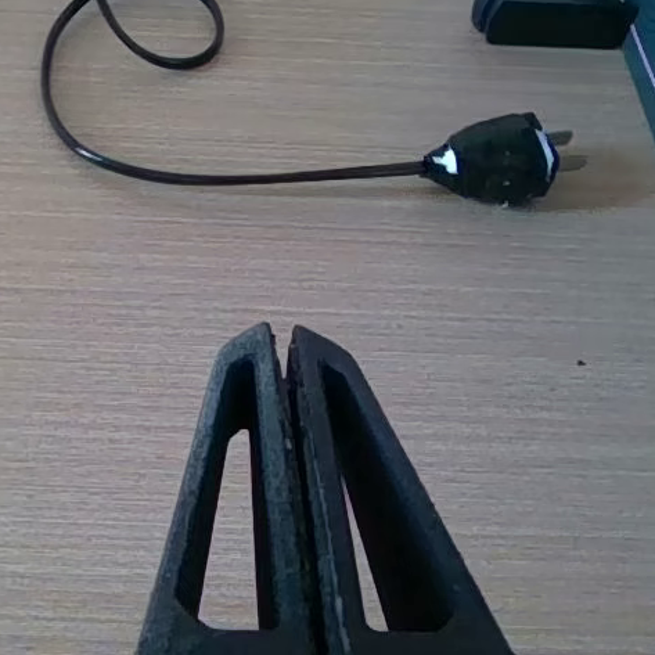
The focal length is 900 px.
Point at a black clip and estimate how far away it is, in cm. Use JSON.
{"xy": [551, 7], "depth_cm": 35.7}
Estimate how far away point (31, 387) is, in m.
0.275
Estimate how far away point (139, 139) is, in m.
0.335
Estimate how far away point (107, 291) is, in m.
0.296
